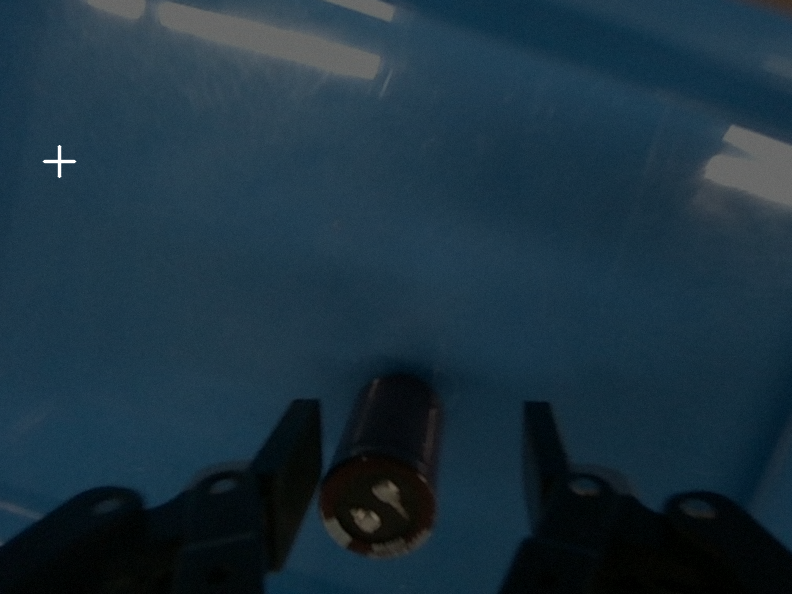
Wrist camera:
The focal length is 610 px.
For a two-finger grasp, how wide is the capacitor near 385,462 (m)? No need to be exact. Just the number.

0.03

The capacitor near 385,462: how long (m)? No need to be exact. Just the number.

0.05

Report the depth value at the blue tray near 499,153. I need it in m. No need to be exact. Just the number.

0.18

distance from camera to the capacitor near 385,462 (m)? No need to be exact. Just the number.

0.15

